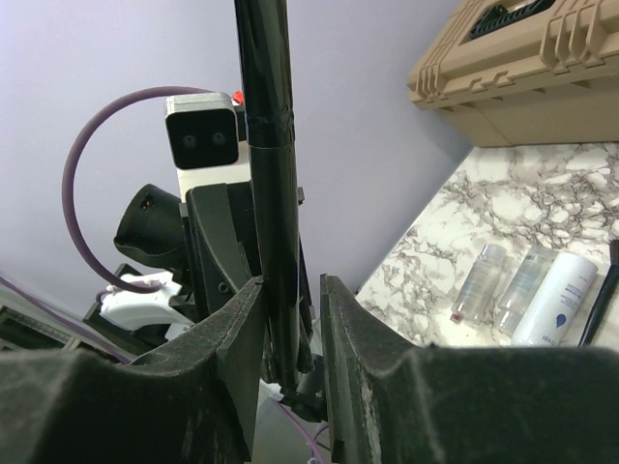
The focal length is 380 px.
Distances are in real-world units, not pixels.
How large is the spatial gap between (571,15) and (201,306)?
1.542 ft

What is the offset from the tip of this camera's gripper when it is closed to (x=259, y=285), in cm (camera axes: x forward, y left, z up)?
(-1.8, 1.2, 0.2)

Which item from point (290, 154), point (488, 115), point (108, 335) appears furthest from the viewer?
point (488, 115)

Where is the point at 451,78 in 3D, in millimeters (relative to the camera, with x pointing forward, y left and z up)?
(608, -224, 252)

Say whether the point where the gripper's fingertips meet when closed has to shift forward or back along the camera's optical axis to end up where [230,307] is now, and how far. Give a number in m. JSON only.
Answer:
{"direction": "back", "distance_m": 0.042}

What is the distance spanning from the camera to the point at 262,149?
11.0 centimetres

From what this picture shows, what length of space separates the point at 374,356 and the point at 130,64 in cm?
74.5

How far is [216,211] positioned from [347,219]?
2.101 feet

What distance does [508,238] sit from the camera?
58.5cm

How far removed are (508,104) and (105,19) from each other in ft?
2.198

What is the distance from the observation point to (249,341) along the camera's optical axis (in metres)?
0.099

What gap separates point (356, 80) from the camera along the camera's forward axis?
0.760 metres

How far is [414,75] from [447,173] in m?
0.267

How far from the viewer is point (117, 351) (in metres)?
0.718

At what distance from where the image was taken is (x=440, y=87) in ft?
2.040

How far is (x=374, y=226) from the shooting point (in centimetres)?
86.1

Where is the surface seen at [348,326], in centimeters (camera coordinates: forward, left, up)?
(9.3, -0.9, -2.2)

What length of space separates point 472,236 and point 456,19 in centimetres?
38.5

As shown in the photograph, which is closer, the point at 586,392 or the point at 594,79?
the point at 586,392

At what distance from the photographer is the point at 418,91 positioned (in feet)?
2.214

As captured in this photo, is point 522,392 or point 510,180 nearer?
point 522,392

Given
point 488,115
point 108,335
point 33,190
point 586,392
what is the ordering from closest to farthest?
1. point 586,392
2. point 108,335
3. point 488,115
4. point 33,190

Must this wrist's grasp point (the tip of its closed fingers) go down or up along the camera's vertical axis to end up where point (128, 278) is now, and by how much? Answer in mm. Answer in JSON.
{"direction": "down", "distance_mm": 38}

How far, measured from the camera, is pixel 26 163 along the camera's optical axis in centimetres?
66.2

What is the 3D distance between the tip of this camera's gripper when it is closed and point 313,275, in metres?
0.717

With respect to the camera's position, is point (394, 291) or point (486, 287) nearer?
point (486, 287)

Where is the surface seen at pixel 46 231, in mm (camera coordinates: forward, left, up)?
(704, 499, 6)
